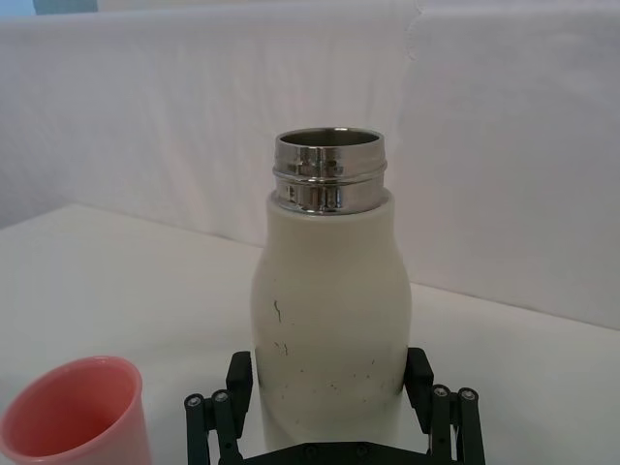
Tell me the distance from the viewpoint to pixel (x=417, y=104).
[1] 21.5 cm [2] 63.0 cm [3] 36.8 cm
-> [3]
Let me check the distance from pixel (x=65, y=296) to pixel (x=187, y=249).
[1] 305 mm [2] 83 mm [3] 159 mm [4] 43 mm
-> [3]
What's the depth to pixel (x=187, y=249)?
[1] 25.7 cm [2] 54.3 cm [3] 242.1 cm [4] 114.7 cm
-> [2]
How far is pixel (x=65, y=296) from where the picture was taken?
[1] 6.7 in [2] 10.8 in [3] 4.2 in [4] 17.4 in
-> [4]
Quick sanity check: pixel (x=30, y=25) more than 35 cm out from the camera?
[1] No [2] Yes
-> [2]
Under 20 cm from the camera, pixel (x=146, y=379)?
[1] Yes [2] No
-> [2]
